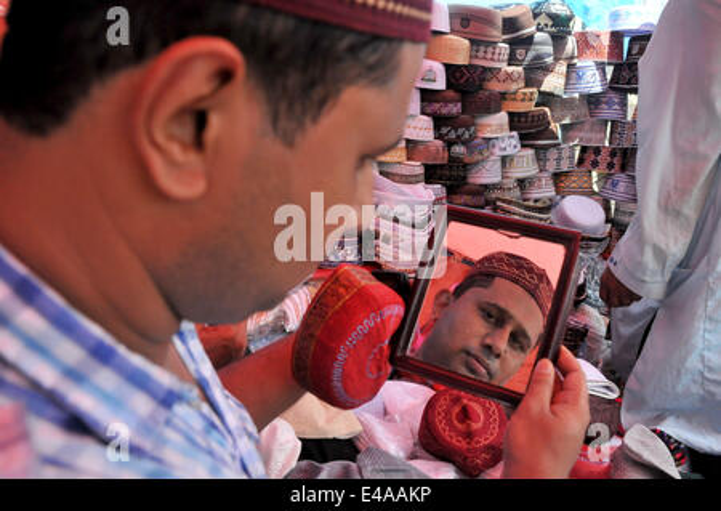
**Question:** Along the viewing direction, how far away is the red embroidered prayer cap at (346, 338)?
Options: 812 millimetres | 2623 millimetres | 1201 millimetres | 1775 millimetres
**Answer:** 812 millimetres

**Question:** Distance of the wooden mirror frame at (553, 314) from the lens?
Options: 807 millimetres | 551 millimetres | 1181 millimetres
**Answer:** 807 millimetres

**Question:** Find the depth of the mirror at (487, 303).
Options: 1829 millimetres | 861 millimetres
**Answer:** 861 millimetres

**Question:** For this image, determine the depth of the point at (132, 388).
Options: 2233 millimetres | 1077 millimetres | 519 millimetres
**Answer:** 519 millimetres

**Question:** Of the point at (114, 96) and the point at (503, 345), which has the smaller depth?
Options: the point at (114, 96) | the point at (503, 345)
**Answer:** the point at (114, 96)

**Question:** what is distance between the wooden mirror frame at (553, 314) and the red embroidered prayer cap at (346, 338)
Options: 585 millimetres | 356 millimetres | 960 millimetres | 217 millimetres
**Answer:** 217 millimetres

